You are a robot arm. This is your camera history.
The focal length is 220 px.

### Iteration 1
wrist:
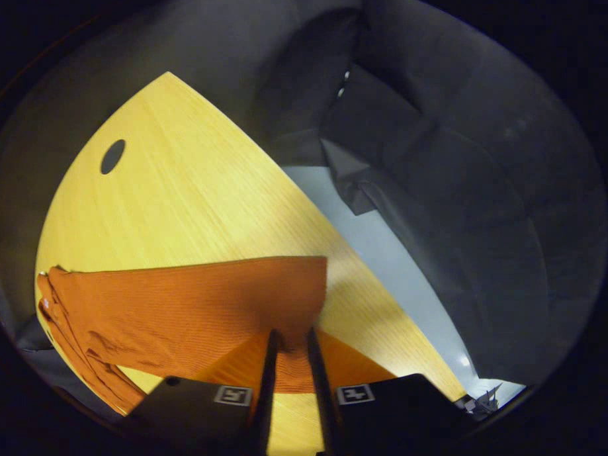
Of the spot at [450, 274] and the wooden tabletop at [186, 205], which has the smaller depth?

wooden tabletop at [186, 205]

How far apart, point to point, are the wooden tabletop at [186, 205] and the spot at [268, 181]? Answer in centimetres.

6.6


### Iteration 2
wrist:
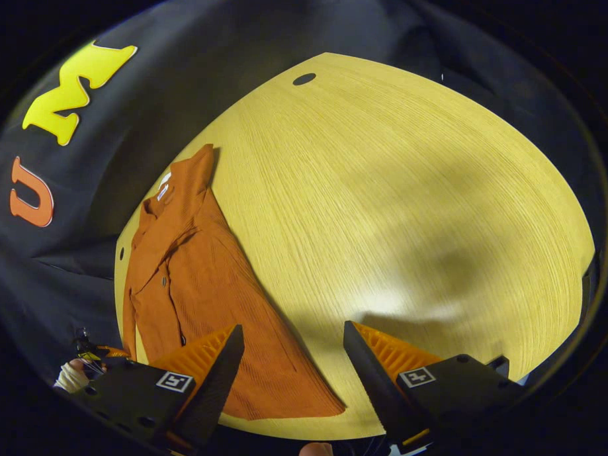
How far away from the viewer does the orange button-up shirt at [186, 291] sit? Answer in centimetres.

26.9


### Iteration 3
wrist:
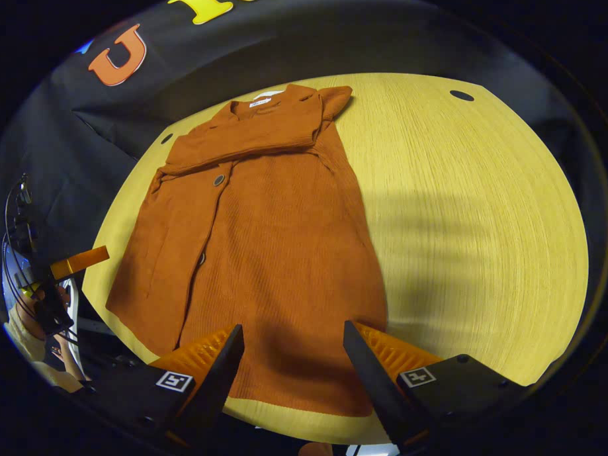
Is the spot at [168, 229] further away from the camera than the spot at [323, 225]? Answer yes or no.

Yes.

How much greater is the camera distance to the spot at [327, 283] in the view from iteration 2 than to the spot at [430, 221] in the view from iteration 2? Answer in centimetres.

2.7

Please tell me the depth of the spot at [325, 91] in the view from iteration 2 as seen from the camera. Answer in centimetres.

29.0


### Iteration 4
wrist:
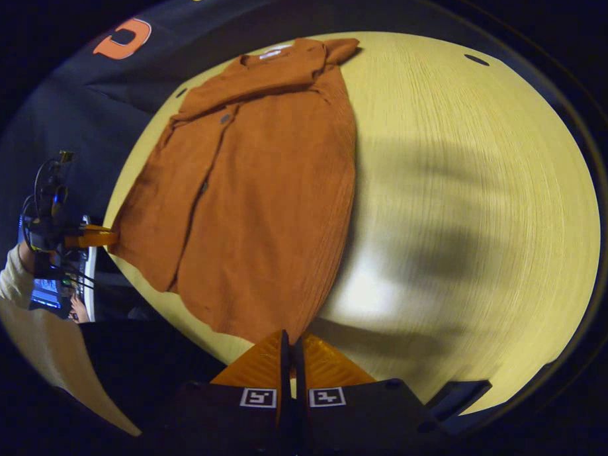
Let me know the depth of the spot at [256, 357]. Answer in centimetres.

9.4


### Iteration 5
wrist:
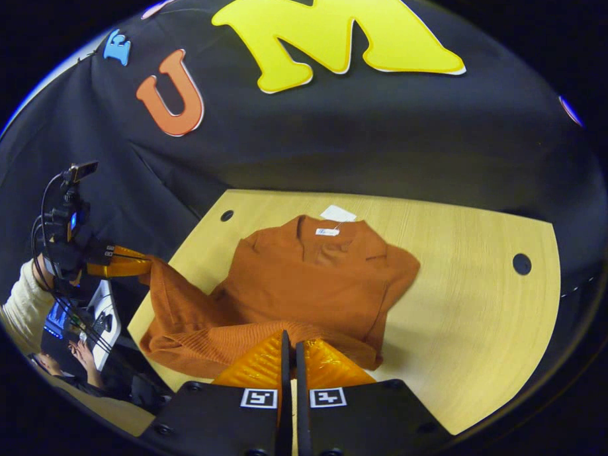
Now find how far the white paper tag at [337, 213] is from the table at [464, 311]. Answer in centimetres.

39.3

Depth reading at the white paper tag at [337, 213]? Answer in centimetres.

53.8


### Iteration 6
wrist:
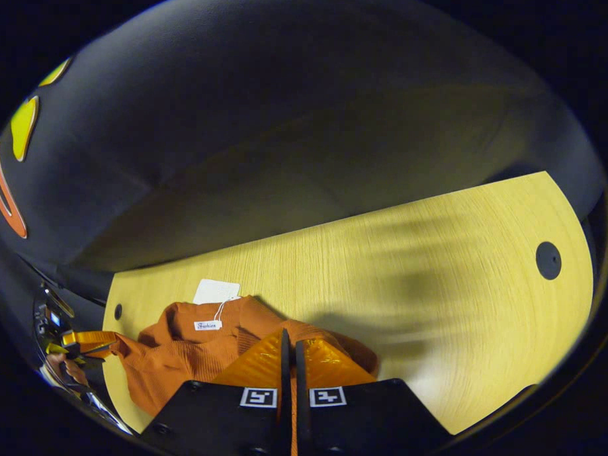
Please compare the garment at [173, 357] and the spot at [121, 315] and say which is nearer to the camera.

garment at [173, 357]

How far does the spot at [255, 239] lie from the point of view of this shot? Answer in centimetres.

32.4

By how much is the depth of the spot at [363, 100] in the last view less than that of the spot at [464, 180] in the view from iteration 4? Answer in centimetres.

2.2

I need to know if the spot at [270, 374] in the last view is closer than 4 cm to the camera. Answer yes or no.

No.

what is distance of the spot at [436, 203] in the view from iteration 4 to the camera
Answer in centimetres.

14.3

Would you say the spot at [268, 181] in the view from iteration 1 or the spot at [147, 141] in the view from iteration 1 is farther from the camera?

spot at [147, 141] in the view from iteration 1

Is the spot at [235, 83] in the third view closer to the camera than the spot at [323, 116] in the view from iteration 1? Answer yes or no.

Yes.

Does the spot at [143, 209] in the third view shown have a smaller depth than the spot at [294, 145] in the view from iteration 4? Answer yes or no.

No.

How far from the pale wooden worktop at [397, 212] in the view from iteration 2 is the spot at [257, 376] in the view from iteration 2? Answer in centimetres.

23.3

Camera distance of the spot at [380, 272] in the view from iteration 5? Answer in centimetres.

35.7

